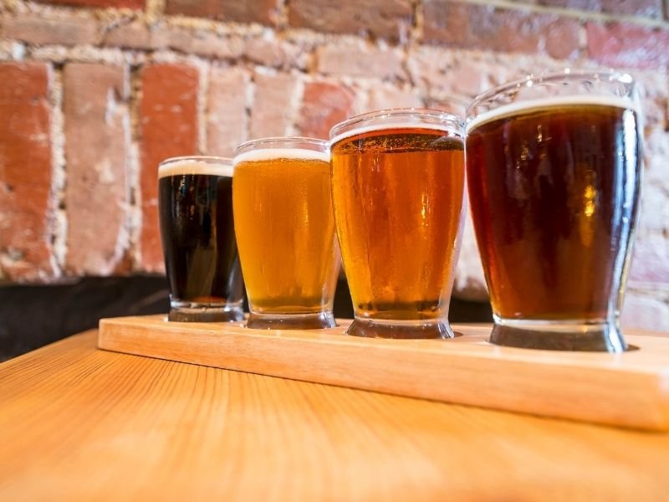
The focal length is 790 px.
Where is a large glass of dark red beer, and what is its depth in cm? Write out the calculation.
Position in the image: (556, 206)
Opposite edges: (556, 75), (556, 349)
Size in pixels = 349 - 75 = 274 px
Physical size ≈ 9.6 cm
Depth = focal length × physical size / size in pixels = 790 × 9.6 / 274 = 27.7 cm
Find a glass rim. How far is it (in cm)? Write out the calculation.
Position in the image: (547, 78)
Opposite edges: (467, 106), (630, 74)
Size in pixels = √((630 - 467)² + (106 - 74)²) = 166 px
Physical size ≈ 5.9 cm
Depth = focal length × physical size / size in pixels = 790 × 5.9 / 166 = 28.1 cm
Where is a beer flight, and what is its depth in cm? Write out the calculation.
Position in the image: (416, 217)
Opposite edges: (165, 244), (637, 194)
Size in pixels = √((637 - 165)² + (244 - 194)²) = 475 px
Physical size ≈ 19.3 cm
Depth = focal length × physical size / size in pixels = 790 × 19.3 / 475 = 32.1 cm
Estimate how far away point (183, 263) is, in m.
0.42
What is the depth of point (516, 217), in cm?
28.7
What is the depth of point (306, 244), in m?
0.38
